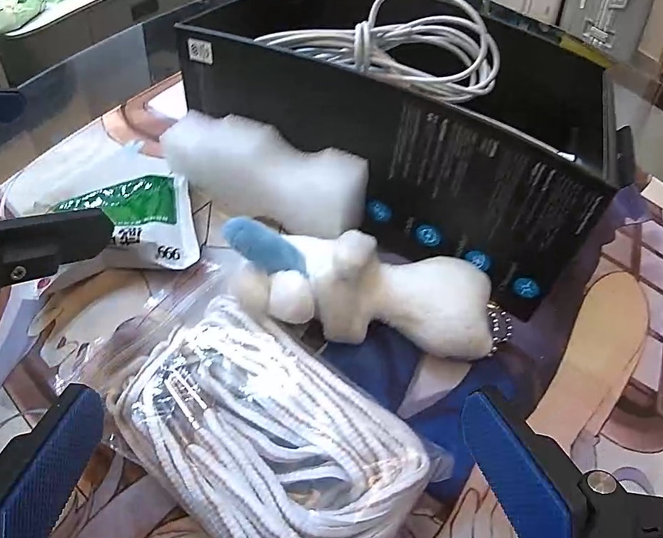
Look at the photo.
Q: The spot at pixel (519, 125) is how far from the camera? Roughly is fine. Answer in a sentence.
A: That's 224 mm.
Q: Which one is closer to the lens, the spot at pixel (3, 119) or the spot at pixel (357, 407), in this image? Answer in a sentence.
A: The spot at pixel (357, 407) is closer to the camera.
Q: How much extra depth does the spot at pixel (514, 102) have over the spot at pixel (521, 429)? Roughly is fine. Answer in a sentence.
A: That's about 131 mm.
